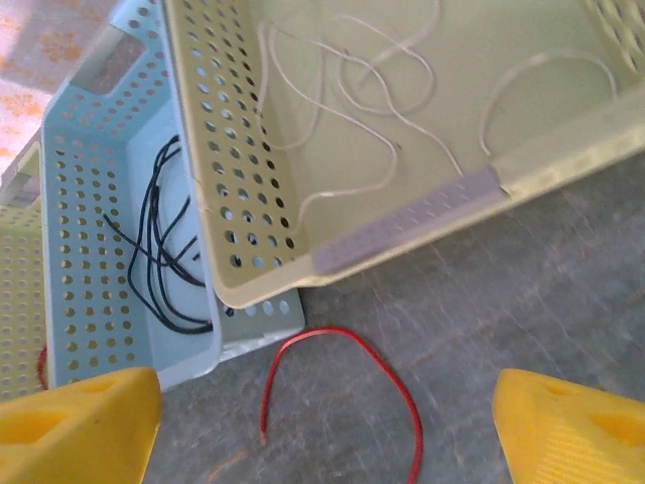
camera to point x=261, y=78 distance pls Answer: ~312 millimetres
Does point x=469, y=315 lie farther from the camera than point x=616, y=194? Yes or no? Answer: Yes
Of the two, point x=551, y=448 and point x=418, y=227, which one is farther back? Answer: Point x=418, y=227
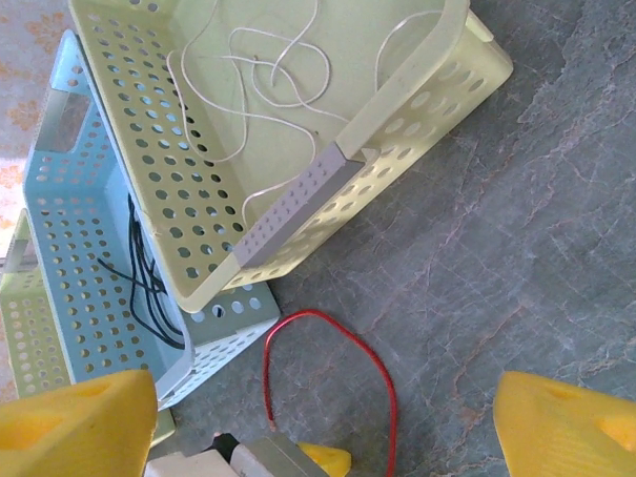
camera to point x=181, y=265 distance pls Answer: ~251 millimetres
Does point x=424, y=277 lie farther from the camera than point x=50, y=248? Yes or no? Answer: No
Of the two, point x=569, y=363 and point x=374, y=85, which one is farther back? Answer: Point x=374, y=85
